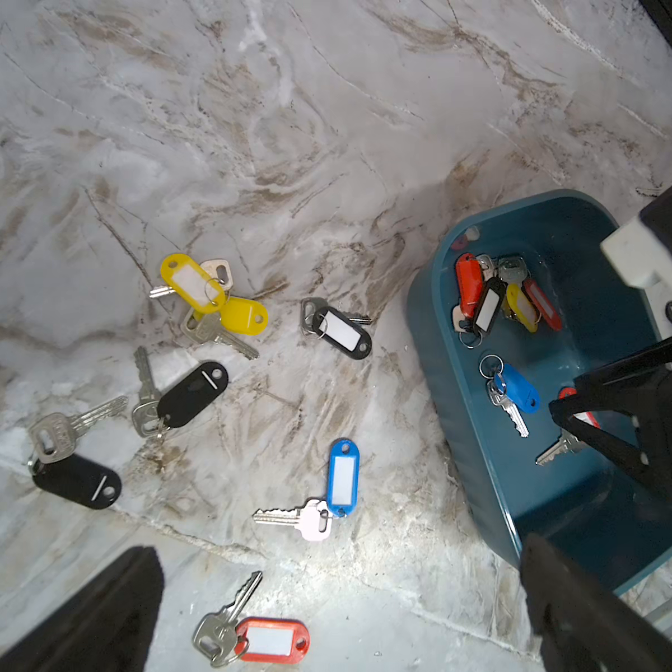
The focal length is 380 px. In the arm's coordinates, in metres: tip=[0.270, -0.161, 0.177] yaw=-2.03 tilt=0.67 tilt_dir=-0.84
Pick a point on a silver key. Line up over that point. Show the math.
Silver key: at (312, 519)
Spot straight below the gripper: (271, 467)
Offset right in the image: about 0.028 m
Offset up in the image: about -0.033 m
Image right, in the arm's axes = (cos(yaw), sin(yaw)) = (cos(-2.03), sin(-2.03)) = (-0.443, -0.896)
Image up, in the arm's axes = (-sin(yaw), cos(yaw)) = (0.896, -0.443)
Move = offset right * image right + offset up * image up = 0.028 * (-0.443, -0.896) + (-0.033) * (0.896, -0.443) = (-0.042, -0.010) m
Goal = tip + move = (0.270, -0.161) + (-0.042, -0.010) = (0.228, -0.171) m
Length of the move = sqrt((-0.042)^2 + (-0.010)^2) = 0.043 m
Lined up to begin with (within 0.02 m)? 0.043 >= 0.02, so no
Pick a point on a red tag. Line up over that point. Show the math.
Red tag: at (275, 640)
Spot straight below the gripper: (271, 467)
Offset right in the image: about 0.004 m
Offset up in the image: about -0.099 m
Image right, in the arm's axes = (cos(yaw), sin(yaw)) = (cos(-2.03), sin(-2.03)) = (-0.443, -0.896)
Image up, in the arm's axes = (-sin(yaw), cos(yaw)) = (0.896, -0.443)
Move = offset right * image right + offset up * image up = 0.004 * (-0.443, -0.896) + (-0.099) * (0.896, -0.443) = (-0.090, 0.040) m
Goal = tip + move = (0.270, -0.161) + (-0.090, 0.040) = (0.180, -0.121) m
Length of the move = sqrt((-0.090)^2 + 0.040^2) = 0.098 m
Lined up to begin with (within 0.02 m)? 0.098 >= 0.02, so no
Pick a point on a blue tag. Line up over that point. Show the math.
Blue tag: at (342, 493)
Spot straight below the gripper: (271, 467)
Offset right in the image: about 0.048 m
Offset up in the image: about -0.018 m
Image right, in the arm's axes = (cos(yaw), sin(yaw)) = (cos(-2.03), sin(-2.03)) = (-0.443, -0.896)
Image up, in the arm's axes = (-sin(yaw), cos(yaw)) = (0.896, -0.443)
Move = offset right * image right + offset up * image up = 0.048 * (-0.443, -0.896) + (-0.018) * (0.896, -0.443) = (-0.037, -0.035) m
Goal = tip + move = (0.270, -0.161) + (-0.037, -0.035) = (0.233, -0.196) m
Length of the move = sqrt((-0.037)^2 + (-0.035)^2) = 0.051 m
Lined up to begin with (within 0.02 m)? 0.051 >= 0.02, so no
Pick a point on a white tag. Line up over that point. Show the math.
White tag: at (334, 327)
Spot straight below the gripper: (271, 467)
Offset right in the image: about 0.042 m
Offset up in the image: about 0.090 m
Image right, in the arm's axes = (cos(yaw), sin(yaw)) = (cos(-2.03), sin(-2.03)) = (-0.443, -0.896)
Image up, in the arm's axes = (-sin(yaw), cos(yaw)) = (0.896, -0.443)
Move = offset right * image right + offset up * image up = 0.042 * (-0.443, -0.896) + 0.090 * (0.896, -0.443) = (0.062, -0.078) m
Goal = tip + move = (0.270, -0.161) + (0.062, -0.078) = (0.332, -0.239) m
Length of the move = sqrt(0.062^2 + (-0.078)^2) = 0.100 m
Lined up to begin with (within 0.02 m)? 0.100 >= 0.02, so no
